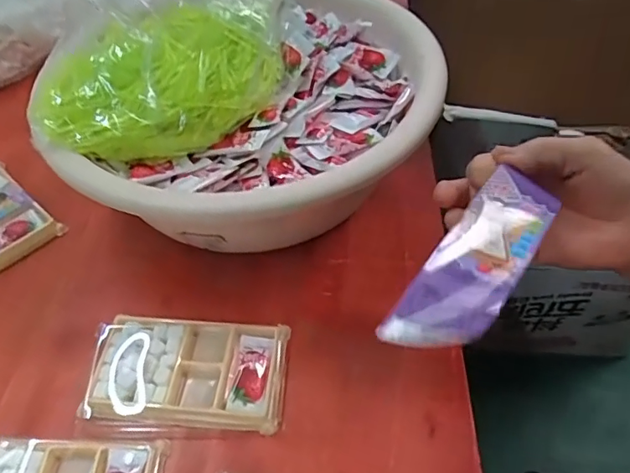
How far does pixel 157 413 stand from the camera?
0.342m

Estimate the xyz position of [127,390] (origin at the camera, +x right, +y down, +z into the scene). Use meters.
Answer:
(-0.129, 0.106, 0.351)

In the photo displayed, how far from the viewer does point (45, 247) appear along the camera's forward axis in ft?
1.486

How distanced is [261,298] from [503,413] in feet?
2.610

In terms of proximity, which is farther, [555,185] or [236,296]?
[236,296]

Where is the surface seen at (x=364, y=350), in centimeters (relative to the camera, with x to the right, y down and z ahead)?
(3.7, 8.6, 38.5)

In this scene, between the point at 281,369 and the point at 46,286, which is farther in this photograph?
the point at 46,286

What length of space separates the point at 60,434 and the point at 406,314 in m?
0.265

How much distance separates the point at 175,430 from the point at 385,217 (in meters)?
0.245

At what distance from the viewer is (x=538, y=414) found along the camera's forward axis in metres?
1.020

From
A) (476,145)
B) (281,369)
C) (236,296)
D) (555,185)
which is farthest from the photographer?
(476,145)

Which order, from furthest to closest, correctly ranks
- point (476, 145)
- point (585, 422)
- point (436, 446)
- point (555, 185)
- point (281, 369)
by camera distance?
point (585, 422), point (476, 145), point (281, 369), point (436, 446), point (555, 185)

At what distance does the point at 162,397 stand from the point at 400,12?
1.279ft

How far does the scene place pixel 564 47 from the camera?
1.029 m

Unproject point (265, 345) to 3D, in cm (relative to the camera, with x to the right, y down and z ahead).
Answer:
(-3.6, 8.0, 37.5)

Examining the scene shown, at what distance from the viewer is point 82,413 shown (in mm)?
350

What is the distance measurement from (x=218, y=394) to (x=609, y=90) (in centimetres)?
117.8

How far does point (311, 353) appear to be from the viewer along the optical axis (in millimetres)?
380

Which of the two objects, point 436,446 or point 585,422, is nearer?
point 436,446

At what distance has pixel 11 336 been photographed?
1.288ft

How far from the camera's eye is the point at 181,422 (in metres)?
0.338

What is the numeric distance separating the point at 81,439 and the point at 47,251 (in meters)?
0.185

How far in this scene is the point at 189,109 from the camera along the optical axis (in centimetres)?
37.3
